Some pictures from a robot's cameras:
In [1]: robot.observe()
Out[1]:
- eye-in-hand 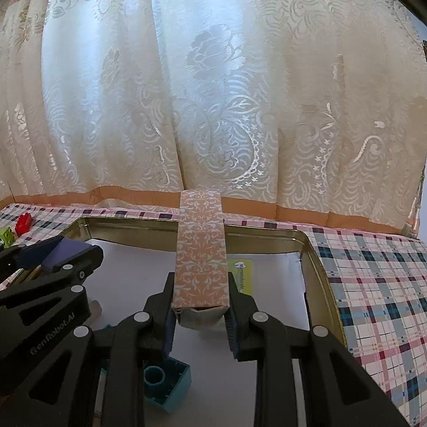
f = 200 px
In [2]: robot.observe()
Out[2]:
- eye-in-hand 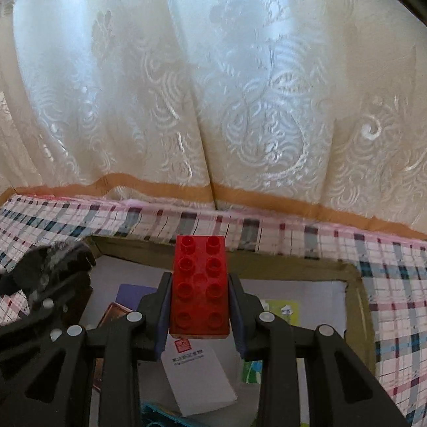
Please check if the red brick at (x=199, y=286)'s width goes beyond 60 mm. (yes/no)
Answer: no
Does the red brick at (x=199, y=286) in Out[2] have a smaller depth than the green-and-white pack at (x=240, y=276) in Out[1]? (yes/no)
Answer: yes
